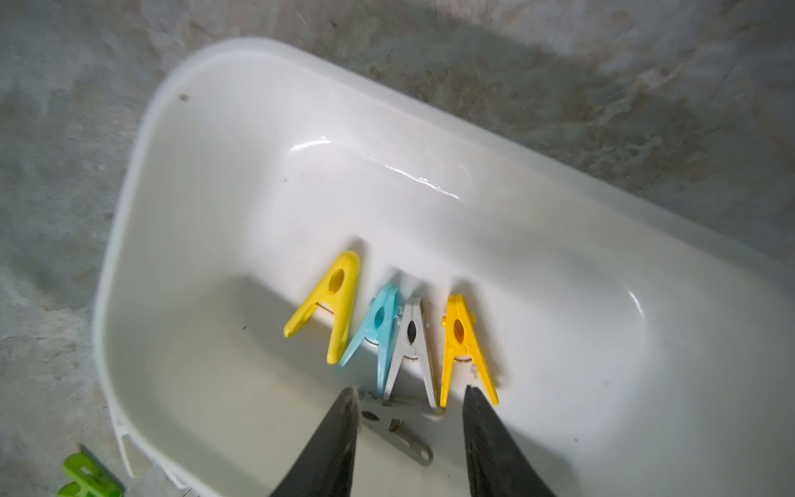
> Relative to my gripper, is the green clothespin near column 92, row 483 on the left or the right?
Left.
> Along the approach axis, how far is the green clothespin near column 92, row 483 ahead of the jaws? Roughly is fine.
2 inches.
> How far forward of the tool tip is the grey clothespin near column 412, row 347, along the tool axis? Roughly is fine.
2 inches.
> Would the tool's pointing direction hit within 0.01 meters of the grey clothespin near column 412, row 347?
No.
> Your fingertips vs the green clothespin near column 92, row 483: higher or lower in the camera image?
Higher.
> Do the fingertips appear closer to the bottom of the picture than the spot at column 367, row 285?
Yes.
